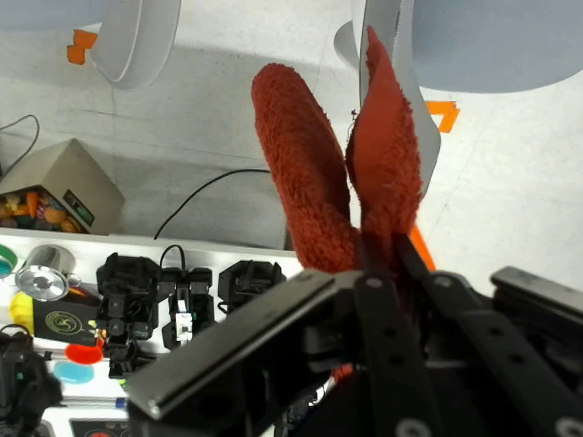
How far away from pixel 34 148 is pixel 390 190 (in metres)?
1.56

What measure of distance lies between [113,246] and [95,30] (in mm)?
697

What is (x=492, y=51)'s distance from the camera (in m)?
0.81

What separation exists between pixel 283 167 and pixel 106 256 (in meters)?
0.84

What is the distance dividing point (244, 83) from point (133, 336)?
806 millimetres

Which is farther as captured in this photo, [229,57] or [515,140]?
[515,140]

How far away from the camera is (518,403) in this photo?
0.07 meters

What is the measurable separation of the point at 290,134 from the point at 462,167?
153.1cm

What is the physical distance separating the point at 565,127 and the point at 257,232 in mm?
1158

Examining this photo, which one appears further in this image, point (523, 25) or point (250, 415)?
point (523, 25)

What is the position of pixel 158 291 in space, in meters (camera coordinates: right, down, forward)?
(-0.268, 0.148, 0.910)

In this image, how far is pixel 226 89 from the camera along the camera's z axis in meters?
1.37

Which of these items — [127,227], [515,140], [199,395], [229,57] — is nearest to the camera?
[199,395]

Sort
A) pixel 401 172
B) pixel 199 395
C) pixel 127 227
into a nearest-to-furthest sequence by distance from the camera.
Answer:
pixel 199 395
pixel 401 172
pixel 127 227

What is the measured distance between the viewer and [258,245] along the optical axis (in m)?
1.74

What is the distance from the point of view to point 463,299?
116 mm

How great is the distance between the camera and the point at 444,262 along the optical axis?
186.3cm

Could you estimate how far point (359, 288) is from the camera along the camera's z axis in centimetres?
12.2

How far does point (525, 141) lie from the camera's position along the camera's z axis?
5.035 ft

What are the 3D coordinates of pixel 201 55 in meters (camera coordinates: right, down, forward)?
(-0.259, -0.474, 1.305)

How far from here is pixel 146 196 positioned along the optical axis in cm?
159.1

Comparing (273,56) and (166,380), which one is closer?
(166,380)

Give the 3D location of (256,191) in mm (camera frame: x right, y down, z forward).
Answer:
(-124, -97, 1597)
